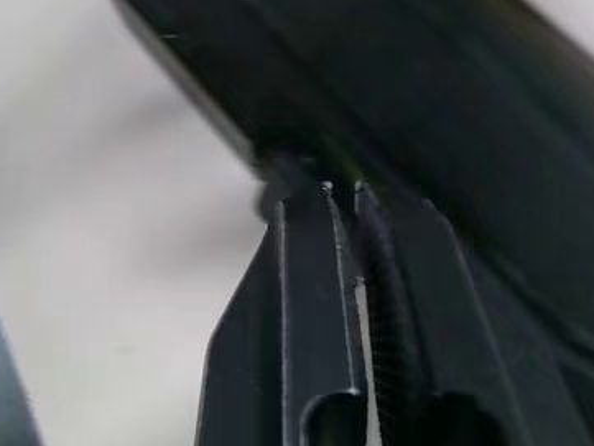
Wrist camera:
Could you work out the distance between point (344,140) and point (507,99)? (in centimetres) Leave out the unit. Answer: 2.9
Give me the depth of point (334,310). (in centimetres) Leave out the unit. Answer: 6.6
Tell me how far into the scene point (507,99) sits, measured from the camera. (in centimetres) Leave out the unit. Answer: 11.0
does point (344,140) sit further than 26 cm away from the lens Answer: No.
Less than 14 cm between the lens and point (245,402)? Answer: Yes.
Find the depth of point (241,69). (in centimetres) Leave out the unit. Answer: 11.3
